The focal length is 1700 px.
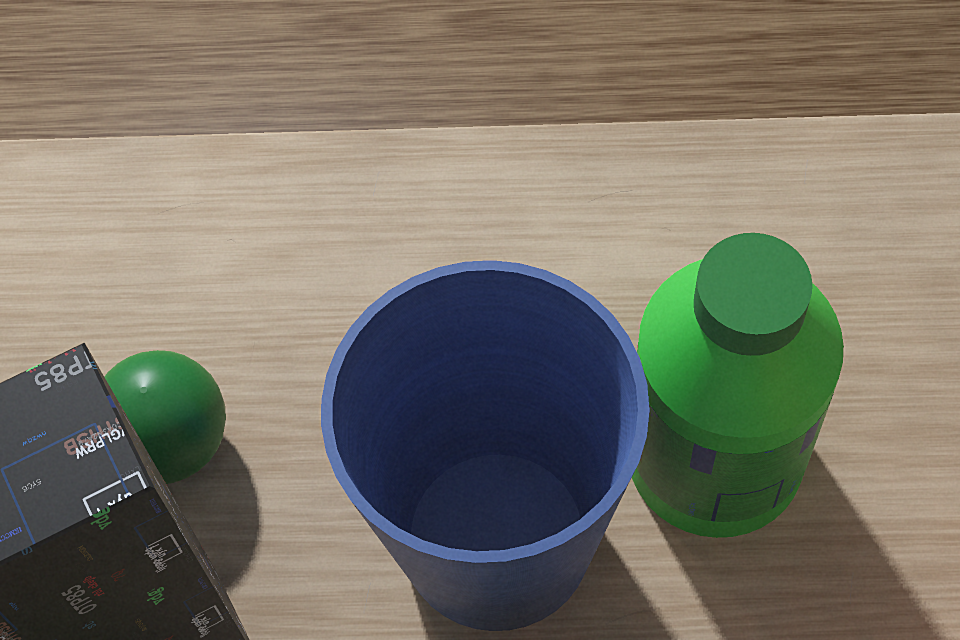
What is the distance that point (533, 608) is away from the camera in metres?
0.502

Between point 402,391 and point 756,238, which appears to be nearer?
point 756,238

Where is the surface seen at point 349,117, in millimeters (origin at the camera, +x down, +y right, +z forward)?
(-177, -114, 1483)

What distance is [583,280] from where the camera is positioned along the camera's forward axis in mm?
581

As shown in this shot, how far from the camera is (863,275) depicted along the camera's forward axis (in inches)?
22.76

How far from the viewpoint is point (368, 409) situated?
48.0cm

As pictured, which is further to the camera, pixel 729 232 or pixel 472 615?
pixel 729 232

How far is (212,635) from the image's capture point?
0.465 metres

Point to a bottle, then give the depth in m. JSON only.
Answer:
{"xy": [734, 385], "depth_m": 0.456}

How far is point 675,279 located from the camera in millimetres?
480

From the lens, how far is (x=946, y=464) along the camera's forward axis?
547 mm

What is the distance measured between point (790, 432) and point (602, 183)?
0.158 metres

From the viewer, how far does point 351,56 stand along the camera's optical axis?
1.511m

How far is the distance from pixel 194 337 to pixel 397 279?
72 millimetres

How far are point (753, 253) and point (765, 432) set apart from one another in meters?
0.051

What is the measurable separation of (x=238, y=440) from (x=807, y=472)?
18.6 cm

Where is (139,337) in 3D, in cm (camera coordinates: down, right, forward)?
(0.6, -11.6, 57.8)

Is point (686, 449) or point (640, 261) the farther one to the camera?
point (640, 261)
